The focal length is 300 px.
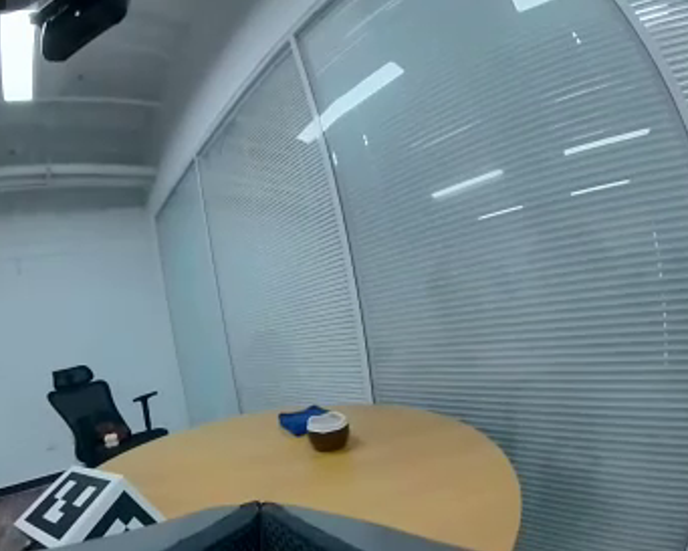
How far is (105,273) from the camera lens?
2.30 meters

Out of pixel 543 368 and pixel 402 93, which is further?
pixel 402 93

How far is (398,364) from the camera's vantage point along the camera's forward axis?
1.05 metres

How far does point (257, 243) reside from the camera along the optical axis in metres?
1.57

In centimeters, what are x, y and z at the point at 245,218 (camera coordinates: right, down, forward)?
(-52.2, -32.3, 163.5)

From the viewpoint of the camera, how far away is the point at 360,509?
1.225ft

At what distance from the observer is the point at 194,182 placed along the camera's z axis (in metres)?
2.05

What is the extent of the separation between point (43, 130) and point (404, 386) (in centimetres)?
360.4

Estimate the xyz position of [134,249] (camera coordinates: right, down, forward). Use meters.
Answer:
(-1.974, -0.353, 2.544)

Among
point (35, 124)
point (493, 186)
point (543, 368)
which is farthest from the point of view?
point (35, 124)

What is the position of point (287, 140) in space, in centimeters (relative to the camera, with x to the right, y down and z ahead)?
(-23.4, -62.7, 139.8)

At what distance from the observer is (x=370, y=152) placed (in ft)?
3.68

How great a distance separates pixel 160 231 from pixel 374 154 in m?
2.34

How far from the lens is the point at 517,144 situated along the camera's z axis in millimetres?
820

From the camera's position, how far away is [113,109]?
2321mm

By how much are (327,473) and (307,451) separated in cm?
12.8

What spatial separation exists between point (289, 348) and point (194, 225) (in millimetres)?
1278

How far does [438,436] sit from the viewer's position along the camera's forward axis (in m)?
0.62

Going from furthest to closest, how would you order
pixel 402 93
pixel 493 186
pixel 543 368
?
1. pixel 402 93
2. pixel 493 186
3. pixel 543 368

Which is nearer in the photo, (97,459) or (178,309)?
(97,459)

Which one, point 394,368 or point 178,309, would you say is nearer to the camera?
point 394,368

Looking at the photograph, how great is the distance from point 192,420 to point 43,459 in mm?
1454

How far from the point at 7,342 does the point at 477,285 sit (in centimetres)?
324.1
